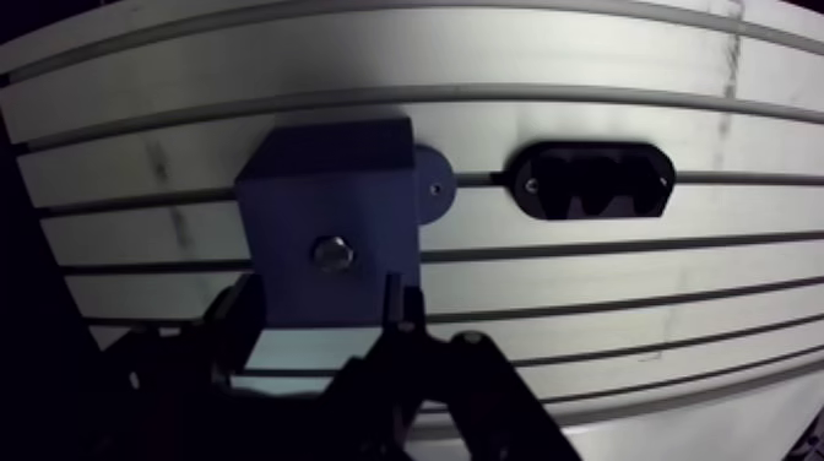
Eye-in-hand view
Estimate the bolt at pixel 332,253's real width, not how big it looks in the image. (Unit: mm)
17

